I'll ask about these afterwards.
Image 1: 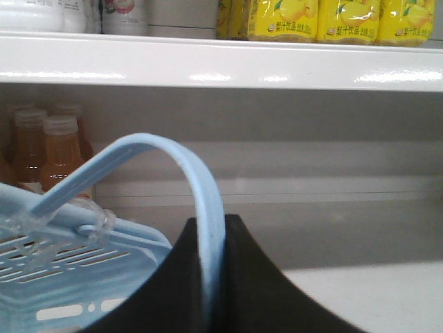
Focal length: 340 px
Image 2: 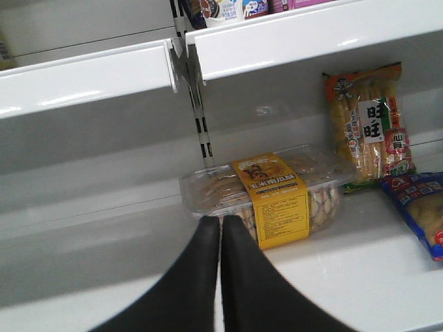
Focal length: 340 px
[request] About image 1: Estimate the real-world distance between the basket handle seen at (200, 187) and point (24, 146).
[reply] roughly 41 cm
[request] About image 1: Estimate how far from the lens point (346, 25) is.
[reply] roughly 31 cm
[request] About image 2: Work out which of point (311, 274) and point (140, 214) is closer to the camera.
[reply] point (311, 274)
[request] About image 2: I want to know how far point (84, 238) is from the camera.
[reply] roughly 59 cm
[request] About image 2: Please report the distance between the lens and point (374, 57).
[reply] roughly 59 cm
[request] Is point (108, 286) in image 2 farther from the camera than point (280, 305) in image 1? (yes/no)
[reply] yes
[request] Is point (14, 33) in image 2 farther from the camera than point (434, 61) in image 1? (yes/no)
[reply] yes
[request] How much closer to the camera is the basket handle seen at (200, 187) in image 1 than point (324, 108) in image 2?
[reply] 51 cm
